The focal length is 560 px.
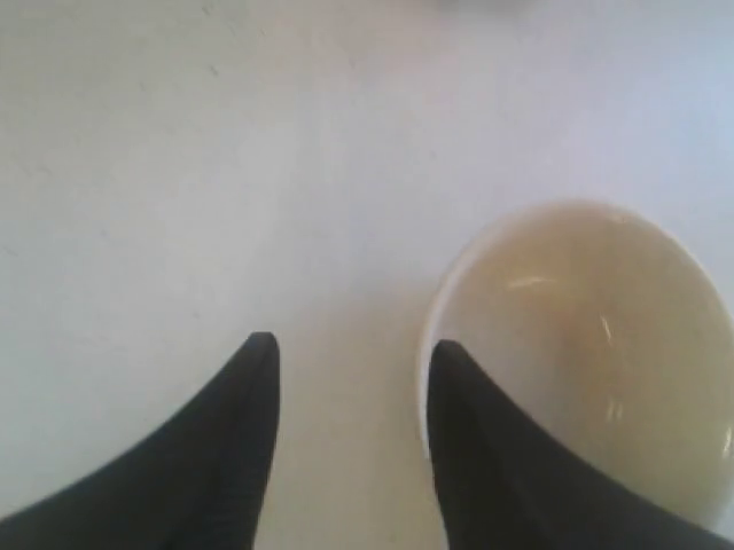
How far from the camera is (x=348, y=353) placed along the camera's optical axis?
23.4 centimetres

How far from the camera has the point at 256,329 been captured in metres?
0.226

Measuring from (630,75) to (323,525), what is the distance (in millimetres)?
263

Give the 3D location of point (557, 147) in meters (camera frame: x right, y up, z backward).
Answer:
(0.094, 0.051, -0.279)

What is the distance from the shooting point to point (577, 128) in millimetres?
283

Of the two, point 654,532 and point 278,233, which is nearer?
point 654,532

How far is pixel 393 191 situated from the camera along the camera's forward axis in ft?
0.825

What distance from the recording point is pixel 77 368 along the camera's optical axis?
0.681ft

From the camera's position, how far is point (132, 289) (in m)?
0.216

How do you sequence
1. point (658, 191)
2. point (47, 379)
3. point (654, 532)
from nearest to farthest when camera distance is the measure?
point (654, 532)
point (47, 379)
point (658, 191)

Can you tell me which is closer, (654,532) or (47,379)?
(654,532)

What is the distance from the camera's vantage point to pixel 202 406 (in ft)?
0.290

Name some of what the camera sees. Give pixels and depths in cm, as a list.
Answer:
- cream-yellow bowl (595, 345): 23.6 cm

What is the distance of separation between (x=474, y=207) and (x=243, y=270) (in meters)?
0.108

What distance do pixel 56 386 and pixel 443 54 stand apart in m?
0.215

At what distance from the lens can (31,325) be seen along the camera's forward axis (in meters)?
0.206

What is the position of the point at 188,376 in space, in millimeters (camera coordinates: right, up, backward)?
(-68, -48, -217)

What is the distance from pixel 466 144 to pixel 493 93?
3.1cm
